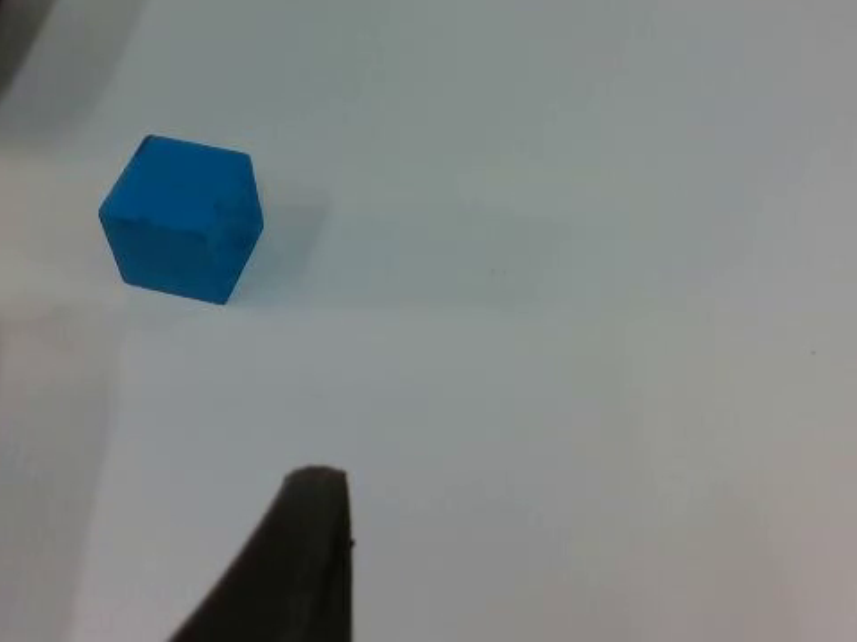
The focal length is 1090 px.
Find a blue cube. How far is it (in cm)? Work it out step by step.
Position in the image: (181, 221)
Edge pixels: (105, 202), (258, 234)
Apparent size = √((258 - 105)² + (234 - 202)²) = 156 px
Real size ≈ 7.0 cm
Depth = focal length × real size / apparent size = 1090 × 7.0 / 156 = 48.9 cm
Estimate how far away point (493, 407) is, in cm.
44.0
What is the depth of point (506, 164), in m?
0.53
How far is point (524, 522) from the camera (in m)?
0.41
